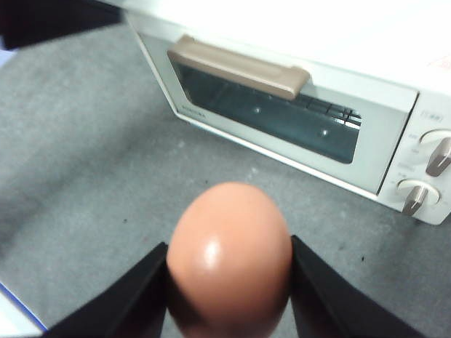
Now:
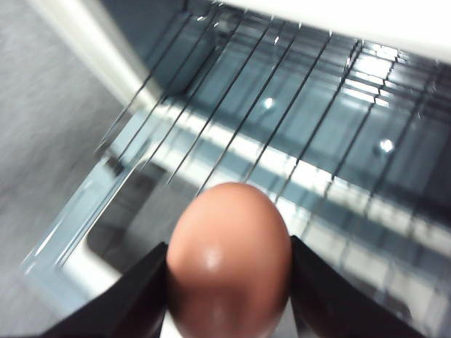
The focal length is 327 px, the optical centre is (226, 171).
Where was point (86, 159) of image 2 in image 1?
[136, 143]
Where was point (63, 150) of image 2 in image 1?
[119, 138]
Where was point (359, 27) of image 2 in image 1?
[286, 53]
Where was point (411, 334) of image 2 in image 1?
on the gripper
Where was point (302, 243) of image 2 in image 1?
on the gripper
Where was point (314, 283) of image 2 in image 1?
on the gripper
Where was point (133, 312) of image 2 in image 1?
on the gripper
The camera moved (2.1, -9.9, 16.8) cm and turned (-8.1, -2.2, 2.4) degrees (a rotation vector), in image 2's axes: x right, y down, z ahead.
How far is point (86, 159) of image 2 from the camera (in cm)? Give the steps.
Same point in image 1: (136, 143)
Lens distortion: small
Without the rotation = (136, 143) rotated by (8.1, 2.2, -2.4) degrees = (146, 100)
Disparity in x = 146 - 86 = 60 px
Pixels from centre = 146 - 226 = -80 px
Depth = (focal length * move right - pixels from centre * move ahead) / disparity = (327 * 2.1 - (-80) * 16.8) / 60 = (686.7 - (-1344)) / 60 = 2030.7 / 60 = 33.8 cm
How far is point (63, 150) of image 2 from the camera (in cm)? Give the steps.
Same point in image 1: (119, 138)
Lens distortion: small
Without the rotation = (119, 138) rotated by (8.1, 2.2, -2.4) degrees = (128, 95)
Disparity in x = 128 - 63 = 65 px
Pixels from centre = 128 - 226 = -98 px
Depth = (focal length * move right - pixels from centre * move ahead) / disparity = (327 * 2.1 - (-98) * 16.8) / 65 = (686.7 - (-1646.4)) / 65 = 2333.1 / 65 = 35.9 cm
